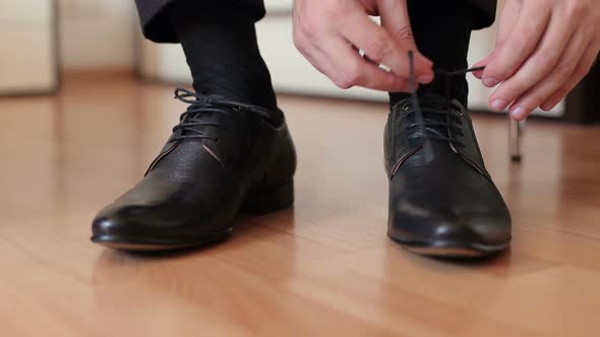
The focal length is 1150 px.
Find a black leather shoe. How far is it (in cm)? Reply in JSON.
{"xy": [203, 179], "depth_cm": 100.9}
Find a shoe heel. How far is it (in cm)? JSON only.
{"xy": [268, 200], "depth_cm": 112.3}
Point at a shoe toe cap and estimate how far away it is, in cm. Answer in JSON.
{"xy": [450, 226], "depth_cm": 91.4}
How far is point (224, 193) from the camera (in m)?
1.014
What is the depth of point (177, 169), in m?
1.017
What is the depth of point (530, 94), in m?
0.956
